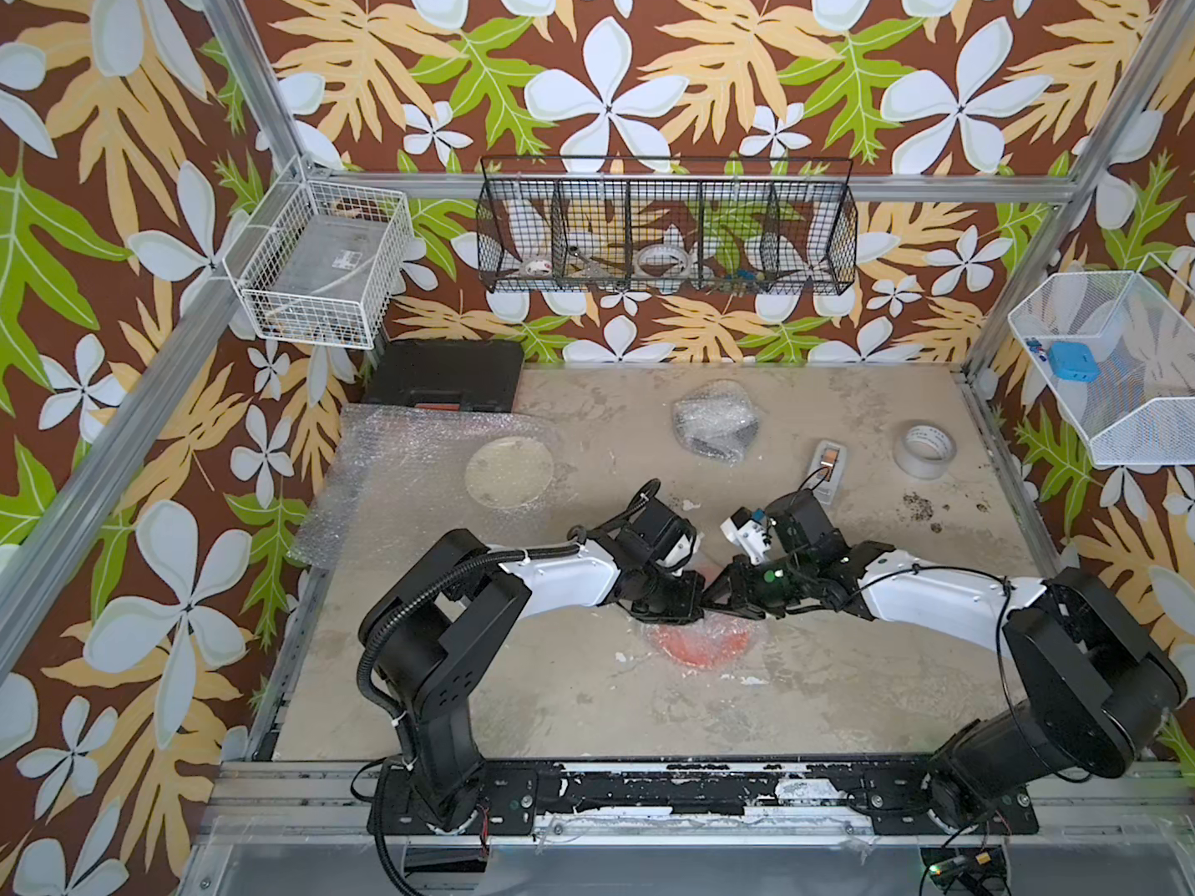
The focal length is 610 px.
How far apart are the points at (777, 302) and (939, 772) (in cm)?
79.0
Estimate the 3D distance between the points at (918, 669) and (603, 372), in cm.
75.2
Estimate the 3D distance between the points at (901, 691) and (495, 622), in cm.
62.9
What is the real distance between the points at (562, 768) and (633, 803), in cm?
9.9
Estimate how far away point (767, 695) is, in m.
0.843
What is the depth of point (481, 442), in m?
1.086
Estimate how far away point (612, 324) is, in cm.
119.6
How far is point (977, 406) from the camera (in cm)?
122.6
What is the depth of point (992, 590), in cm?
52.7
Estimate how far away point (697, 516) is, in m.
1.012
